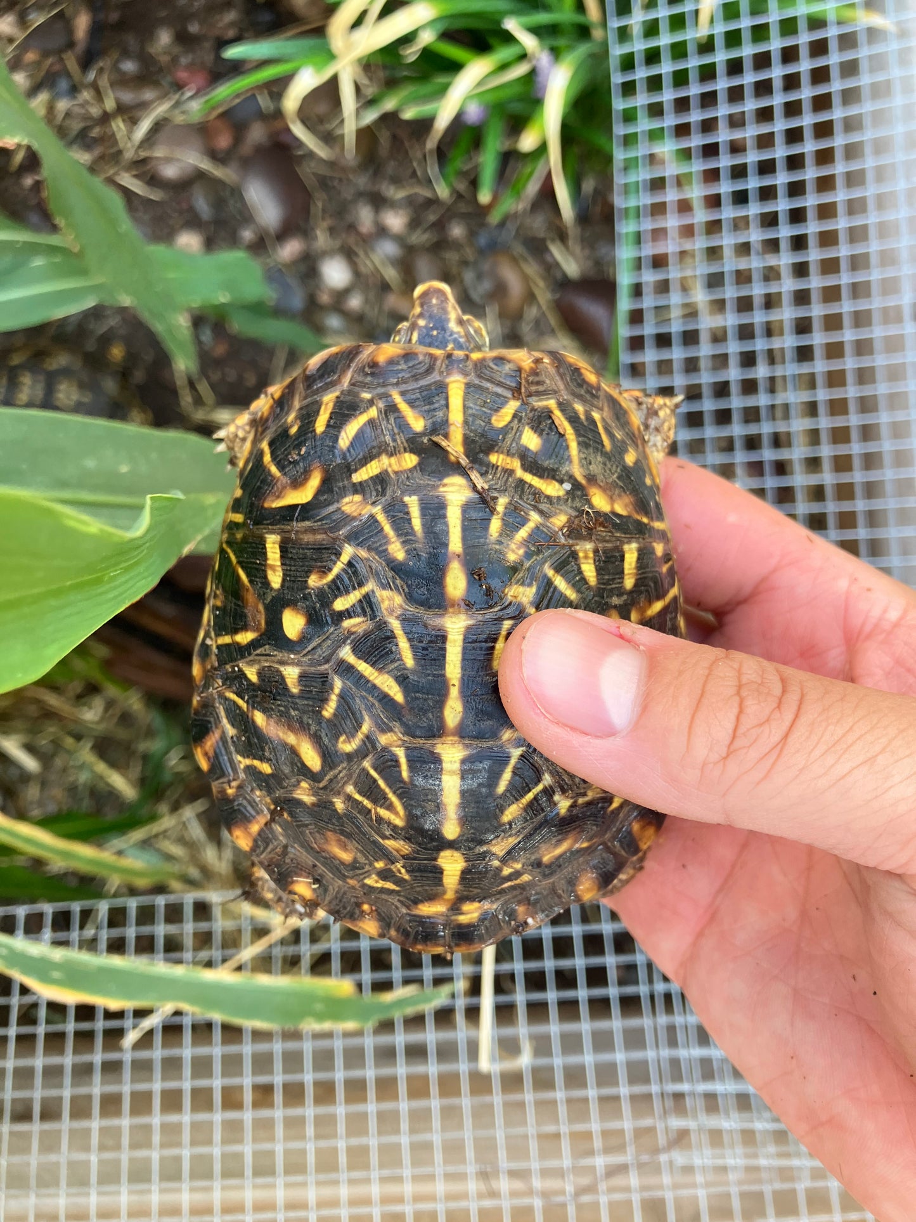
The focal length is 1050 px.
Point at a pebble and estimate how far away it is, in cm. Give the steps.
Position in the image: (275, 191)
Endpoints: (259, 149), (290, 231)
Size in pixels = sqrt((290 - 259)**2 + (231 - 149)**2) = 88 px
Real size ~ 2.3 cm
Distance from the camera = focal length * real size / size in pixels = 1050 * 2.3 / 88 = 27.4 cm
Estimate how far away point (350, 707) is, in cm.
17.2
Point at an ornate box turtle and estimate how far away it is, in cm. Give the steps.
Position in the image: (424, 626)
Endpoints: (380, 934), (453, 299)
Size in pixels = sqrt((453 - 380)**2 + (934 - 299)**2) = 639 px
Real size ~ 10.9 cm
Distance from the camera = focal length * real size / size in pixels = 1050 * 10.9 / 639 = 17.9 cm
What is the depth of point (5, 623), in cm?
14.8
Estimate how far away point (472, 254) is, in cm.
29.5
